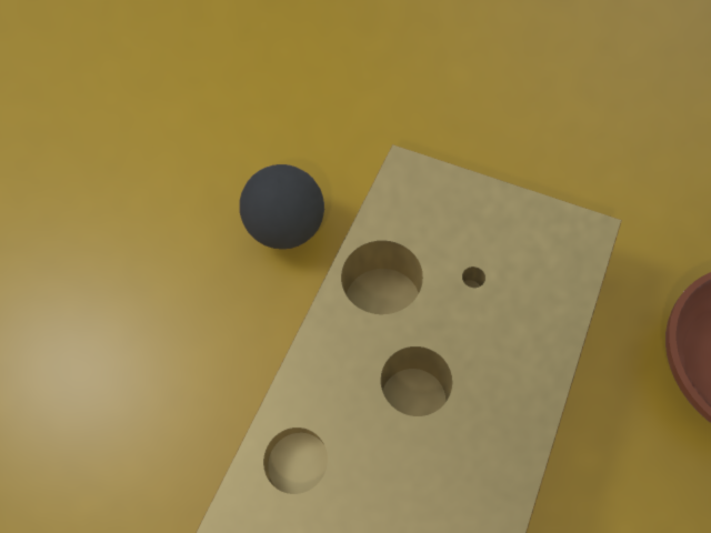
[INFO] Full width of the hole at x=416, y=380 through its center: 30 mm
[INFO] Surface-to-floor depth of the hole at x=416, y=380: 33 mm
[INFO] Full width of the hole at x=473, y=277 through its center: 10 mm
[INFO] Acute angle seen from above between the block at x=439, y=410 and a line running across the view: 66°
